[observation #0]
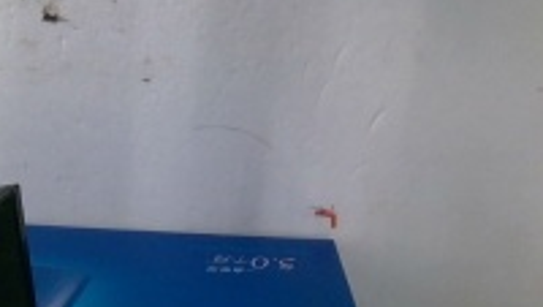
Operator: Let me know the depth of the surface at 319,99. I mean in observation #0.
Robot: approximately 238 mm
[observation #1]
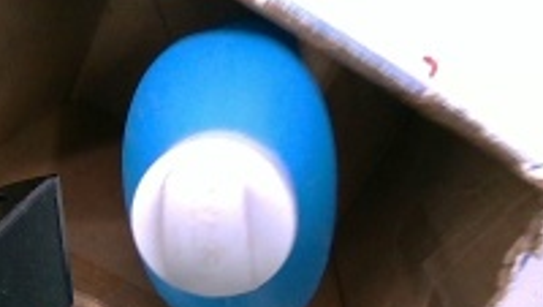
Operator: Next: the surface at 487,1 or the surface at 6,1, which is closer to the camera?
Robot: the surface at 6,1
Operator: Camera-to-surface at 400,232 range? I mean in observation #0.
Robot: approximately 252 mm
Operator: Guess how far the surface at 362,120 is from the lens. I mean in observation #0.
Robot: approximately 241 mm
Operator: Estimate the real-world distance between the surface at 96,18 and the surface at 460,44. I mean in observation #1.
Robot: approximately 176 mm
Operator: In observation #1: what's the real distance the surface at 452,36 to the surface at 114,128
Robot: approximately 171 mm
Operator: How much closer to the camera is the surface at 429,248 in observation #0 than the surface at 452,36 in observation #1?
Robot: 41 mm
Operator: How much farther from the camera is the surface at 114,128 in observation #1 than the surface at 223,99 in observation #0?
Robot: 53 mm
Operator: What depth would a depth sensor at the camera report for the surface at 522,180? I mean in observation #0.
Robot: approximately 250 mm
